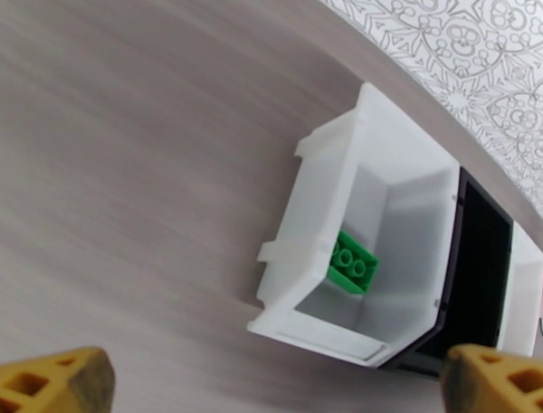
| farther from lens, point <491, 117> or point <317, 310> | point <491, 117> |
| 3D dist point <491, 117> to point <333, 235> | 39.5 centimeters |
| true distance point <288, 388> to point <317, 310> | 6.8 centimeters |
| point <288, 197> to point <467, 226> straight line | 21.6 centimeters |
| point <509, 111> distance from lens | 43.4 centimeters |
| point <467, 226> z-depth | 37.3 centimeters |
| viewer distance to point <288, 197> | 29.8 centimeters |
